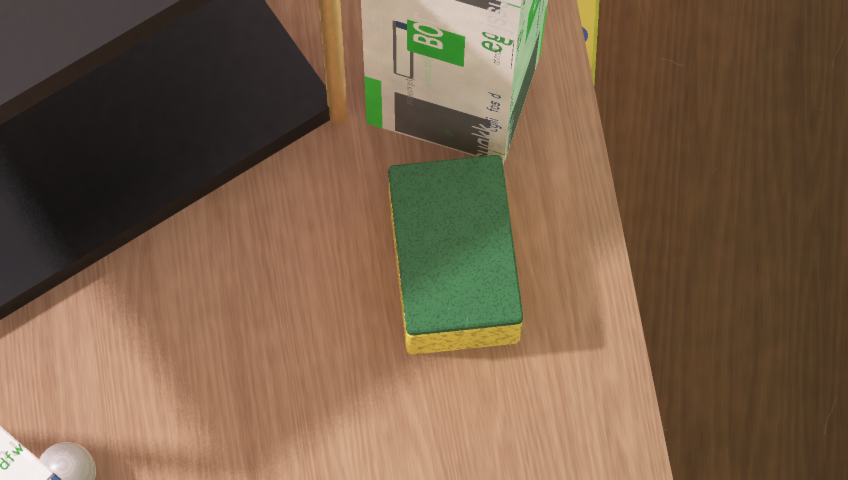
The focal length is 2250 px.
Between the point at x=134, y=182 and the point at x=807, y=130, which is further from where the shot was taken? Reply in plain English.
Ranking the point at x=807, y=130 and the point at x=134, y=182 by depth, the farther comes out as the point at x=807, y=130.

Estimate the camera's range to the sponge at x=455, y=254. Measure in centimetres. A rough figure will do. Reply in plain English.
The sponge at x=455, y=254 appears at a camera distance of 110 cm.

How much is the distance from the point at x=163, y=366 to the sponge at x=455, y=254? Measure in centimetres. A rough figure will do. Reply in plain English.
The sponge at x=455, y=254 lies at a distance from the point at x=163, y=366 of about 16 cm.

How far away does the point at x=14, y=152 sit from the point where this was shot? Measure in centimetres. A rough figure will do. Reply in plain English.
The point at x=14, y=152 lies at roughly 114 cm from the camera.

Checking: how far is the point at x=396, y=177 from my camera right now? Measure in centimetres. A rough figure will do. Reply in plain English.
The camera sees the point at x=396, y=177 at a depth of 111 cm.

Estimate the distance between the camera and the point at x=163, y=366. Measure in centimetres. A rough figure will do. Reply in plain English.
Looking through the camera, the point at x=163, y=366 is about 112 cm away.

How far away from the viewer does the point at x=275, y=117 sit? Measure in centimetres. A rough figure will do. Reply in plain English.
Seen from the camera, the point at x=275, y=117 lies at a depth of 114 cm.

What's the z-distance of the point at x=419, y=181 from the camera? Measure in centimetres. A rough figure will do. Reply in plain English.
In camera coordinates, the point at x=419, y=181 has a depth of 111 cm.

